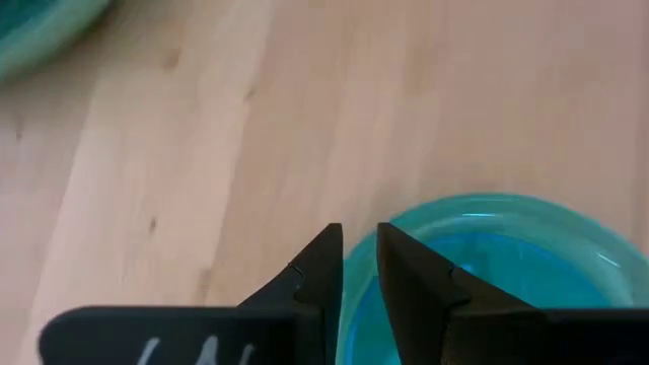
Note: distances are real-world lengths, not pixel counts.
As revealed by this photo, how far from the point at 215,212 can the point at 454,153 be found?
4.90 inches

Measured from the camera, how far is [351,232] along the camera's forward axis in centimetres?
16.2

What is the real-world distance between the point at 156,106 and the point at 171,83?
15 mm

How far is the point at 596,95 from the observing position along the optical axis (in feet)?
0.518

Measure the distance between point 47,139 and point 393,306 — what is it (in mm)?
211

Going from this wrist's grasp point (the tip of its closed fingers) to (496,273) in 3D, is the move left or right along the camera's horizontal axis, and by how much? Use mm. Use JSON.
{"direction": "right", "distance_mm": 64}

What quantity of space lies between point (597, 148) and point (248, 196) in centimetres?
17.1

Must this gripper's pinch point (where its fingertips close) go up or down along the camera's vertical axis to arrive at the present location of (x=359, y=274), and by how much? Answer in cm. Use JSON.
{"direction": "down", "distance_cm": 2.2}

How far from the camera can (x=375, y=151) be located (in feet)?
0.543

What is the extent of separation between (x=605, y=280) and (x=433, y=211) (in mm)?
78

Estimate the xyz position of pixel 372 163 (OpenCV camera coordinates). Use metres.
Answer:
(0.023, -0.011, 0.165)

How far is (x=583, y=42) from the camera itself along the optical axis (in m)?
0.162

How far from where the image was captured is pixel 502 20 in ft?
0.549

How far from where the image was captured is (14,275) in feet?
0.580

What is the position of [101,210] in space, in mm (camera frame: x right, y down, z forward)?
(-122, 13, 176)

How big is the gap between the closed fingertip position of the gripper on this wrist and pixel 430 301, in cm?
4.7

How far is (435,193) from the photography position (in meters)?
0.160

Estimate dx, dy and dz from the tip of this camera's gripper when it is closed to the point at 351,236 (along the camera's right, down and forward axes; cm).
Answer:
(0.2, 0.6, 5.2)

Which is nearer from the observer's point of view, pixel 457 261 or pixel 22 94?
pixel 457 261

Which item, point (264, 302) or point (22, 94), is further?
point (22, 94)

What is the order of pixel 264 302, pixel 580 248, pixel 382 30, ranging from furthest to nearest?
pixel 382 30
pixel 580 248
pixel 264 302

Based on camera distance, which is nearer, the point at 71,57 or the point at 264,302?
the point at 264,302

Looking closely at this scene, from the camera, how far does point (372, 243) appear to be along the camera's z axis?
155 mm

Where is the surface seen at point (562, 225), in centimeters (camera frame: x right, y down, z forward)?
(10.3, 1.7, 14.2)

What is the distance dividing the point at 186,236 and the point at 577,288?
0.605ft

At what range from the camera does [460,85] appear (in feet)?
0.542

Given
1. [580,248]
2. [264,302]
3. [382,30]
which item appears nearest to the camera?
[264,302]
